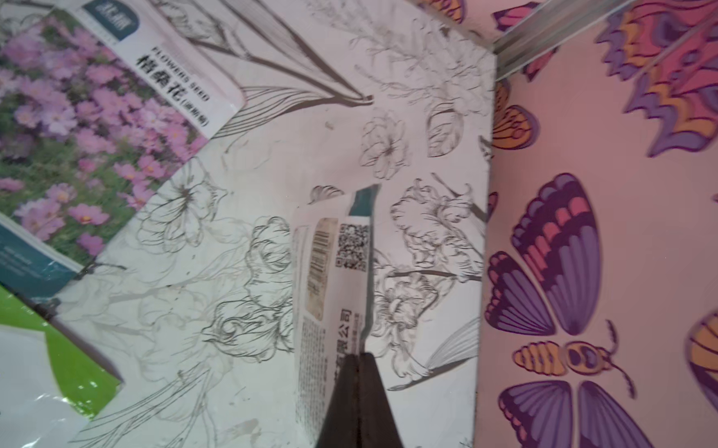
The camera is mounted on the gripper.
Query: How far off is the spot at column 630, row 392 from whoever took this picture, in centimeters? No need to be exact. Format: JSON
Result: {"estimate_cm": 22}
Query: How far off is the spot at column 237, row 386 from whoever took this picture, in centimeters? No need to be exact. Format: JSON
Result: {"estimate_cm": 20}
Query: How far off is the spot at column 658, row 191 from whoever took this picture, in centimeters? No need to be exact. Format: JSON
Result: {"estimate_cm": 23}
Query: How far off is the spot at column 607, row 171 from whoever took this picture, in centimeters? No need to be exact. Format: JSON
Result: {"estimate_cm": 26}
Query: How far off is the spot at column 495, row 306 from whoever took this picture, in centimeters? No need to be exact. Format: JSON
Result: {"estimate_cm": 34}
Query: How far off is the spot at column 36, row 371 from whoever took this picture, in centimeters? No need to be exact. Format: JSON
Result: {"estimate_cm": 16}
